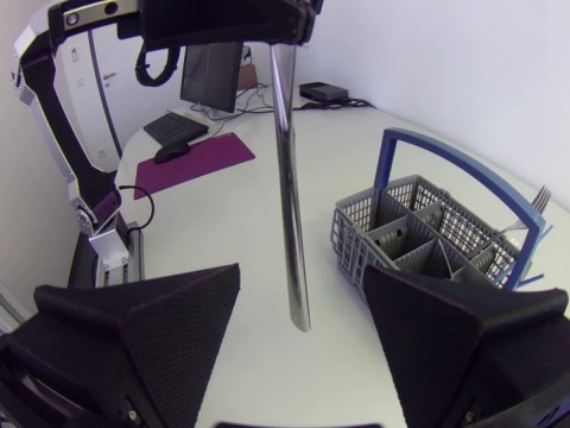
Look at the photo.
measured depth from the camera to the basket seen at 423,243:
29.3 cm
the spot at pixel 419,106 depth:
78.4 cm
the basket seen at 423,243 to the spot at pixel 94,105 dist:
293.8 cm
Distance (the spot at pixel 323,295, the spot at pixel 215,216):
28.2 cm
